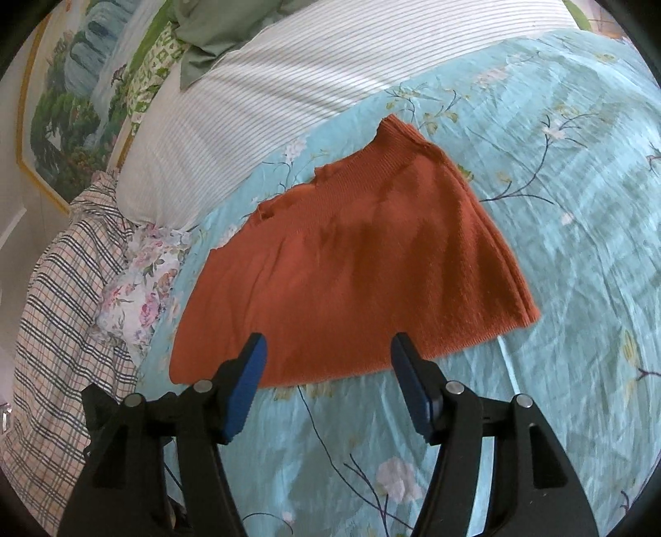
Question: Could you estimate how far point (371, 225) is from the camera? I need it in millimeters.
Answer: 230 mm

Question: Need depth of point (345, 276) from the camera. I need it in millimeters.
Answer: 235 mm

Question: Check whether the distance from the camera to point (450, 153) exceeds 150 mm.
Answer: yes

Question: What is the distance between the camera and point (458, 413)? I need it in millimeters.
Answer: 61 mm

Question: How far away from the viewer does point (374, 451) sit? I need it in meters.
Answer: 0.129 m

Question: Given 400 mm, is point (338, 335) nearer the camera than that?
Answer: yes

